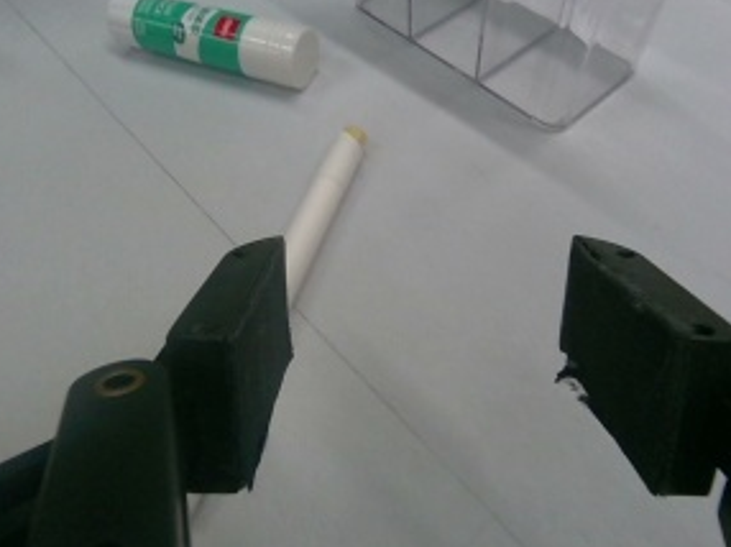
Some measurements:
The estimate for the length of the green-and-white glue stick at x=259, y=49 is 9.8 cm.
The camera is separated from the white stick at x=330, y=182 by 19.9 cm.
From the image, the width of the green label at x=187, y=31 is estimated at 2.1 cm.
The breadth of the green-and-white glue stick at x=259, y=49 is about 2.4 cm.
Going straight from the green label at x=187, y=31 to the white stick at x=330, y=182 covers 10.1 cm.
